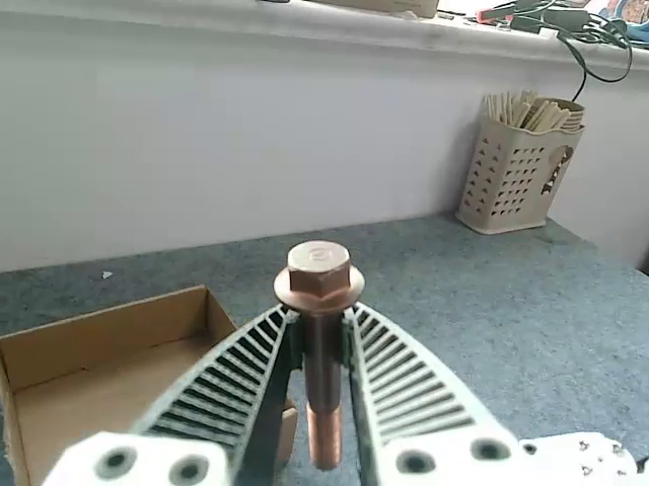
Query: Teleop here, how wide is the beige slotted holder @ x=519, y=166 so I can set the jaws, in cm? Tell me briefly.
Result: Something like 13.9 cm.
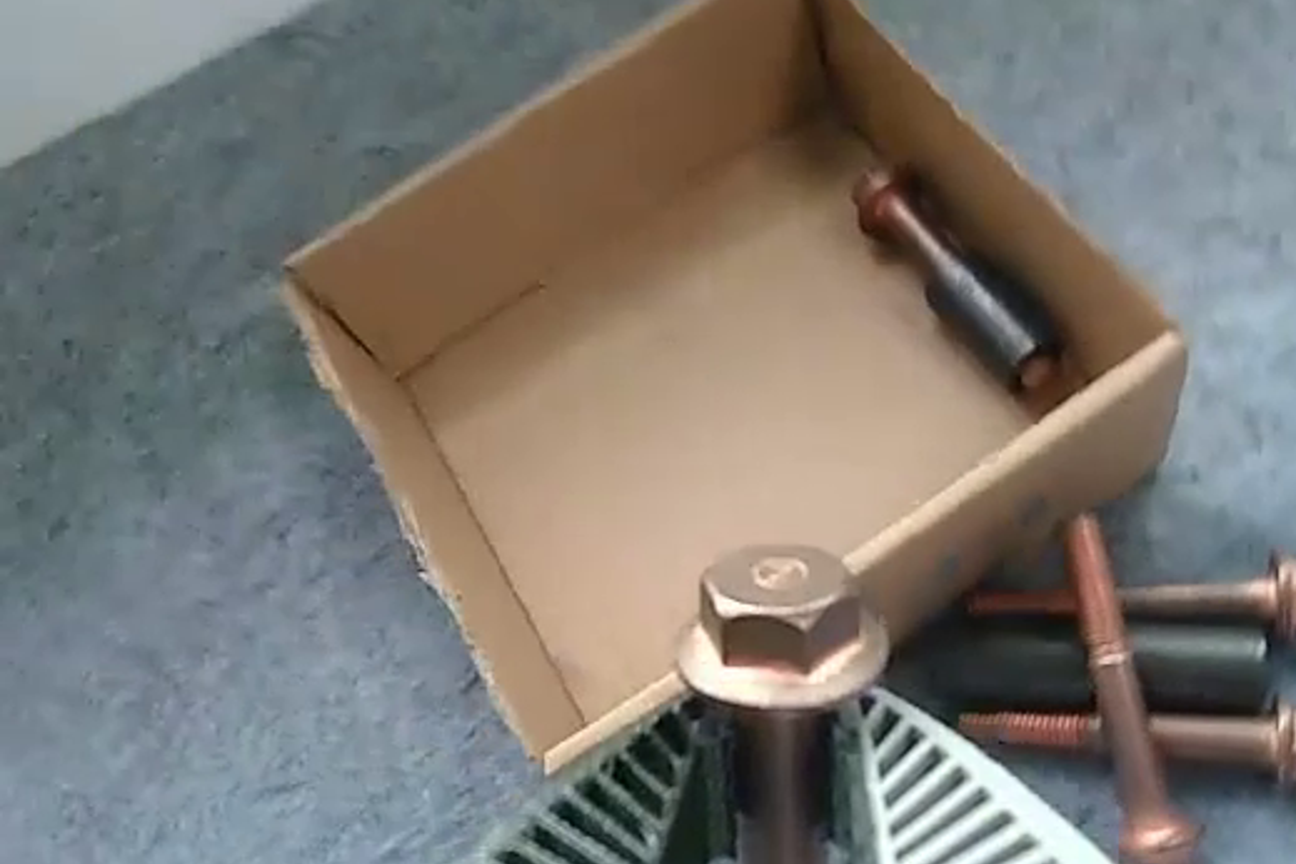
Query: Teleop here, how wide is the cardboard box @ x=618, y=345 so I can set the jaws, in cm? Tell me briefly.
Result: Something like 15.5 cm.
